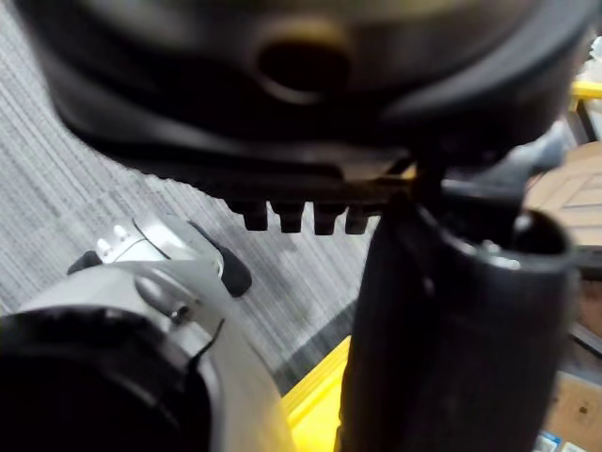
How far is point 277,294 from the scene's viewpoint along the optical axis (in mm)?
603

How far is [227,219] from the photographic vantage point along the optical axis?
57.5 centimetres

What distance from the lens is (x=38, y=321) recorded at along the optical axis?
4.72 inches

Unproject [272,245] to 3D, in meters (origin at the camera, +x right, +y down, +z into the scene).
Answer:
(-0.091, 0.008, 0.611)

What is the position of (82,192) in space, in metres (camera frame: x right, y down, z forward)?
(-0.408, -0.087, 0.490)

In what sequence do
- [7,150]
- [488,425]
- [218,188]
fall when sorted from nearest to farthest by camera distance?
[488,425], [218,188], [7,150]

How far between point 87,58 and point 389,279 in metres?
0.065

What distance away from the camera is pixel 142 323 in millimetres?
140

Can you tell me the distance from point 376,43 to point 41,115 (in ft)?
2.168

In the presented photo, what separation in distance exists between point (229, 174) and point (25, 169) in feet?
2.055

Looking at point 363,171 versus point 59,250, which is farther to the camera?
point 59,250

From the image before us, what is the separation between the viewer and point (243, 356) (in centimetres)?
17.3

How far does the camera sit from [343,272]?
0.666 meters

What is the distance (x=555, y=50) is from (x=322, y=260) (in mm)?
617

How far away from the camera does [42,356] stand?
107mm

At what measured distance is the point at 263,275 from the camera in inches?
23.55

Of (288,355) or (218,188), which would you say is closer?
(218,188)

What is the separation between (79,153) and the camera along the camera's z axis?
48.6 centimetres

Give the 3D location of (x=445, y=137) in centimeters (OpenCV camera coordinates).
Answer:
(2.3, -1.8, 4.8)

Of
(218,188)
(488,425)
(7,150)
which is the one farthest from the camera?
(7,150)

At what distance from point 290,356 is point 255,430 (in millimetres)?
498

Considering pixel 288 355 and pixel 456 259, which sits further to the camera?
pixel 288 355

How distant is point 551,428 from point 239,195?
479 mm
